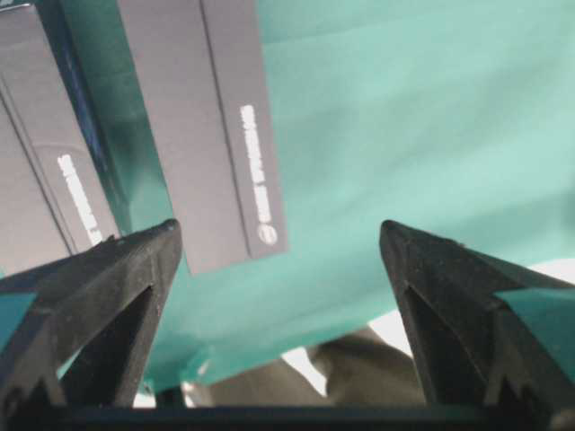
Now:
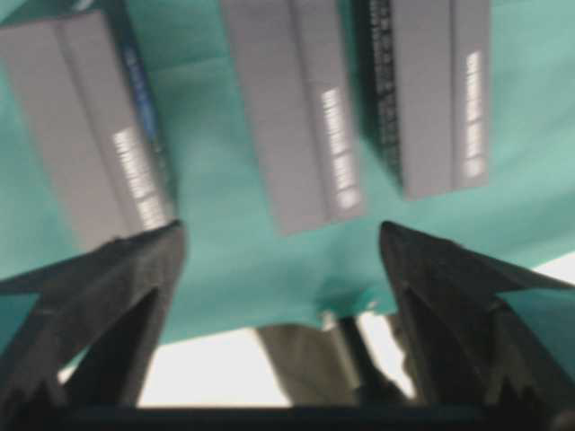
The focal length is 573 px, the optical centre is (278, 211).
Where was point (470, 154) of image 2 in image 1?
[263, 219]
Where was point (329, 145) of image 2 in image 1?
[76, 217]
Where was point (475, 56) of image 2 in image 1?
[249, 110]
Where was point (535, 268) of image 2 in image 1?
[388, 316]
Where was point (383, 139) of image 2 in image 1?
hidden
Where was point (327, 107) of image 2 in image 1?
[64, 173]
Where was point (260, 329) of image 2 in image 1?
hidden
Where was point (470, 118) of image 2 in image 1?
[256, 177]
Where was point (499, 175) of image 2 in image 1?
[336, 222]
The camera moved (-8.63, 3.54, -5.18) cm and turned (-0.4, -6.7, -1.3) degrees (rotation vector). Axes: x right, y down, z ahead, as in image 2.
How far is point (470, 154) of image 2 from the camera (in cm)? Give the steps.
Same point in image 1: (263, 219)
Lens distortion: small
Corrected for the turn = (263, 219) rotated by (0.4, 6.7, 1.3) degrees = (330, 215)
Shift in x = 330 - 470 = -140 px
Pixels from centre = 330 - 278 = 52 px
Depth = (focal length * move right - pixels from centre * move ahead) / shift = (573 * (-8.63) - 52 * (-5.18)) / (-140) = (-4944.99 - (-269.36)) / (-140) = -4675.63 / (-140) = 33.4 cm
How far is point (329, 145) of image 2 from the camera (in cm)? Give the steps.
Same point in image 1: (76, 217)
Lens distortion: small
Corrected for the turn = (76, 217) rotated by (0.4, 6.7, 1.3) degrees = (149, 209)
Shift in x = 149 - 329 = -180 px
Pixels from centre = 149 - 278 = -129 px
Depth = (focal length * move right - pixels from centre * move ahead) / shift = (573 * (-8.63) - (-129) * (-5.18)) / (-180) = (-4944.99 - 668.22) / (-180) = -5613.21 / (-180) = 31.2 cm
